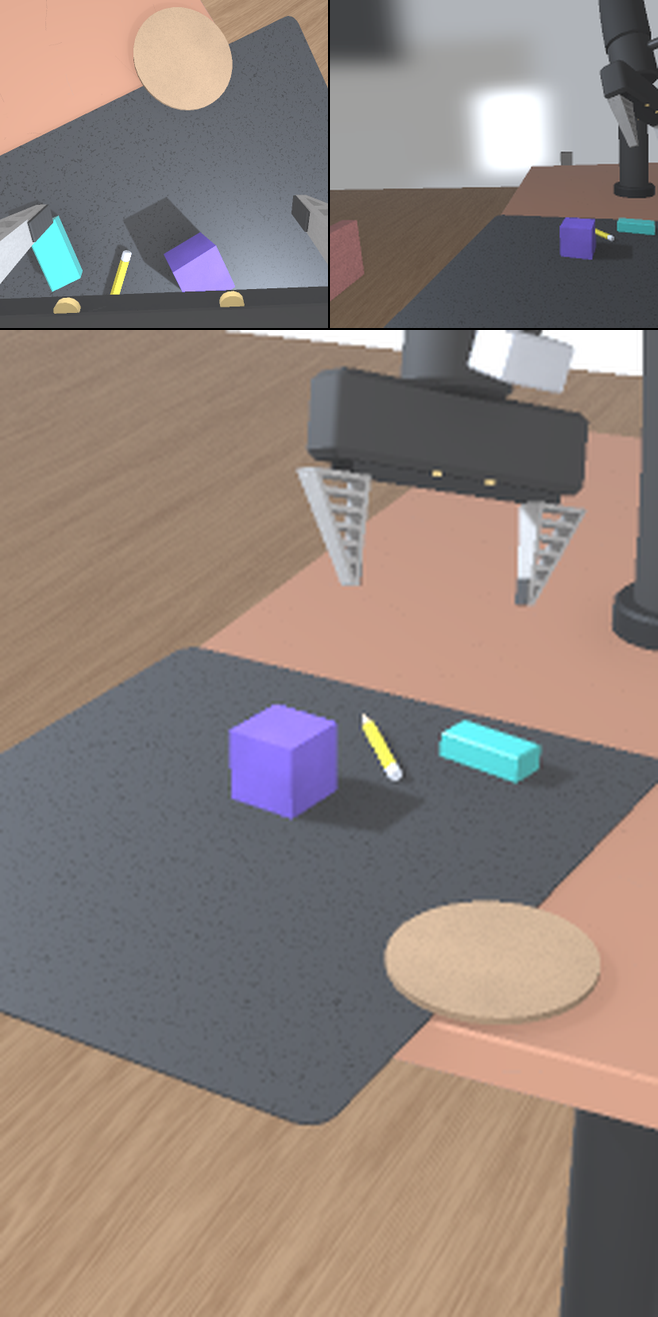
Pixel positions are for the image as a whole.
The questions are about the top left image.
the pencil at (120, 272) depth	24 cm
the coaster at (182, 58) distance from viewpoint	25 cm
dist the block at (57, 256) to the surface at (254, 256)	20 cm
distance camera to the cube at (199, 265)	22 cm
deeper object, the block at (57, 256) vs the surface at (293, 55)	The surface at (293, 55)
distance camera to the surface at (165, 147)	25 cm
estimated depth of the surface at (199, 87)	26 cm
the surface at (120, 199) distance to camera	25 cm
